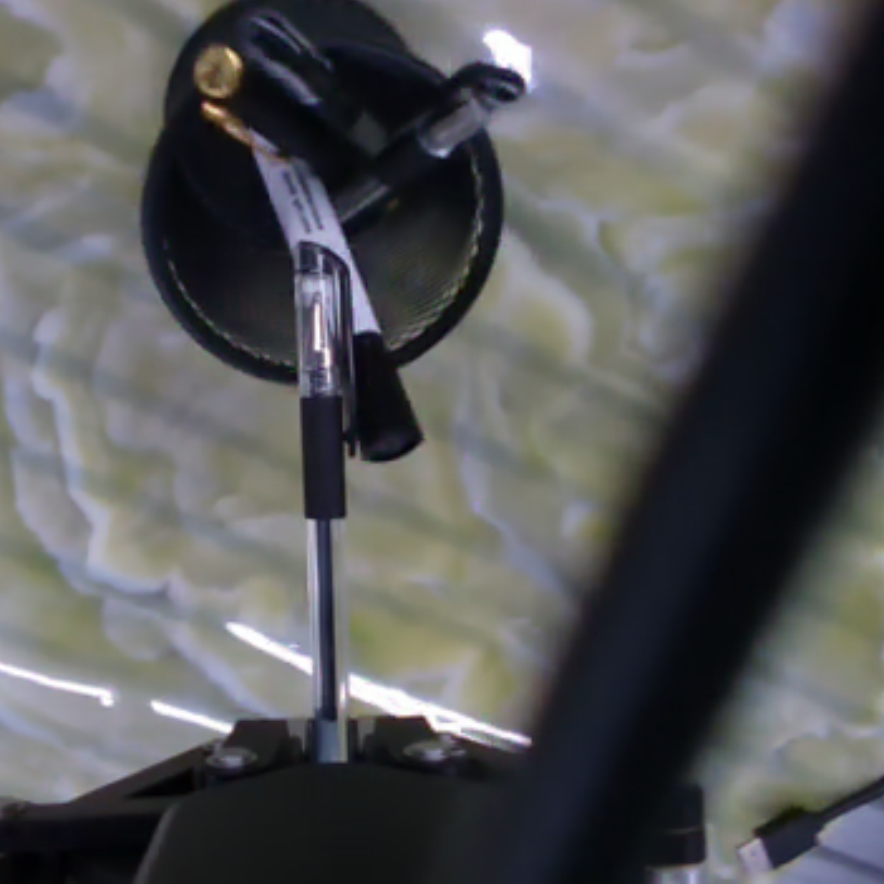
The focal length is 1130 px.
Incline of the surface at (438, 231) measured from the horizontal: 28 degrees
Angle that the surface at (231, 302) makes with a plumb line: 51 degrees
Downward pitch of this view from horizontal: 57 degrees
